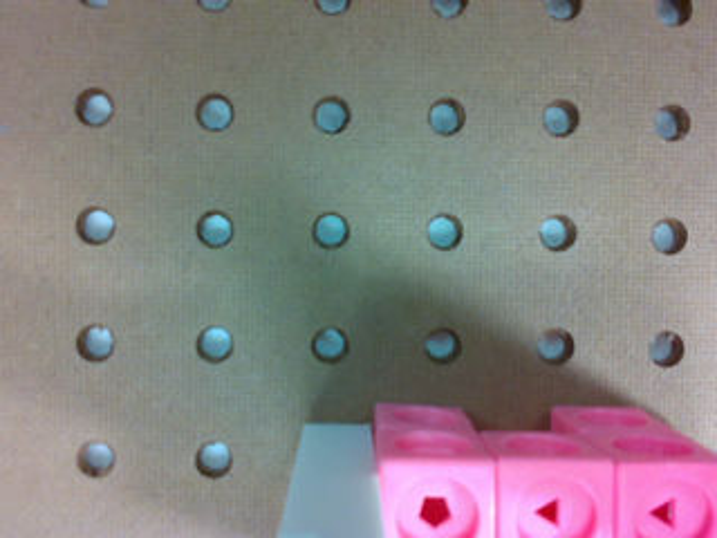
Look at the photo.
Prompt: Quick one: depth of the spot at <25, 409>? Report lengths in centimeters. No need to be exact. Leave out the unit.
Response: 15

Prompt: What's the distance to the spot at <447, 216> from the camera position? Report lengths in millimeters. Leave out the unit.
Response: 154

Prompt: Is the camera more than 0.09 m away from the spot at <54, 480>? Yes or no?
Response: yes

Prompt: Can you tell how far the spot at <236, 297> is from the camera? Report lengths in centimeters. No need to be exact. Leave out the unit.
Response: 15

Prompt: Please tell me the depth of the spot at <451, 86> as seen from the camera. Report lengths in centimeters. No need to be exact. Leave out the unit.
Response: 15

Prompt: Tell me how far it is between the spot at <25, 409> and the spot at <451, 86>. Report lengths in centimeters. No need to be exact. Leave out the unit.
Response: 12

